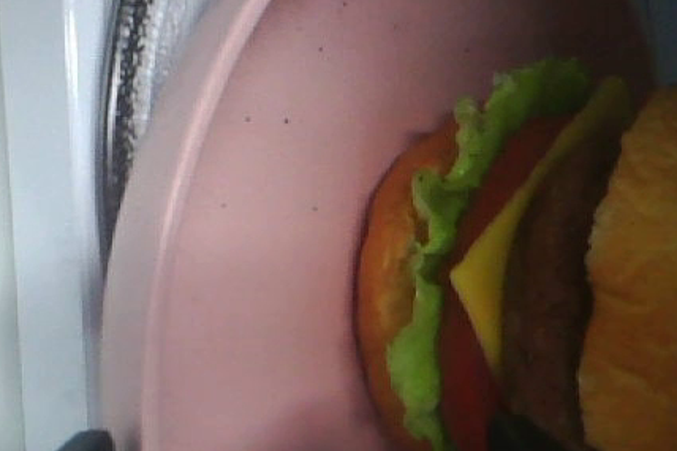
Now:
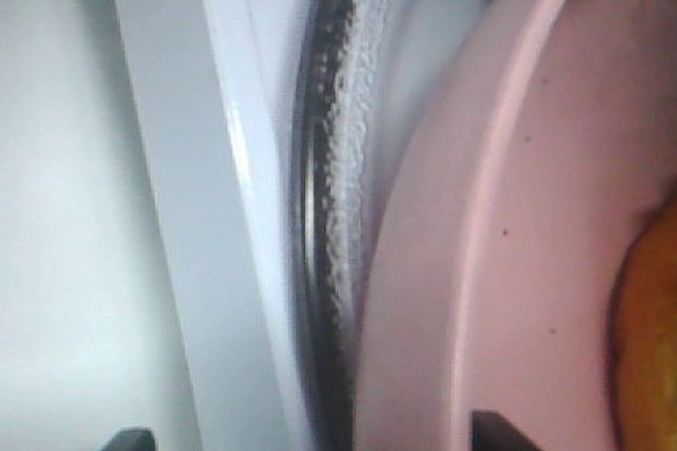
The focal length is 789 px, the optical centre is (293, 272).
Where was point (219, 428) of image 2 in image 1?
[26, 233]
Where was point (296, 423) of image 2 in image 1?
[81, 229]
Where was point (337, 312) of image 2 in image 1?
[127, 147]
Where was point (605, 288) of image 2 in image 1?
[369, 185]
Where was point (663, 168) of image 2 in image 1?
[440, 100]
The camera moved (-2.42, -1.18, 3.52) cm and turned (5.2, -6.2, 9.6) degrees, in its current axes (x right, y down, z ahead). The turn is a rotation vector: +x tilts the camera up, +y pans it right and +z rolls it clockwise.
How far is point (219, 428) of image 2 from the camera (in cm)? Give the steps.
In image 1: (26, 233)
Lens distortion: small
With the camera's turn undone = (26, 233) rotated by (-5.2, 6.2, -9.6) degrees = (121, 341)
Shift in x = 121 - 219 = -98 px
Pixels from centre = 121 - 293 = -172 px
Depth = (focal length × move right - pixels from centre × move ahead) / shift = (789 × (-2.42) - (-172) × 3.52) / (-98) = (-1909.38 - (-605.44)) / (-98) = -1303.94 / (-98) = 13.3 cm
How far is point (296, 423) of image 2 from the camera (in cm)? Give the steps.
In image 1: (81, 229)
Lens distortion: small
With the camera's turn undone = (81, 229) rotated by (-5.2, 6.2, -9.6) degrees = (172, 329)
Shift in x = 172 - 296 = -124 px
Pixels from centre = 172 - 293 = -121 px
Depth = (focal length × move right - pixels from centre × move ahead) / shift = (789 × (-2.42) - (-121) × 3.52) / (-124) = (-1909.38 - (-425.92)) / (-124) = -1483.46 / (-124) = 12.0 cm
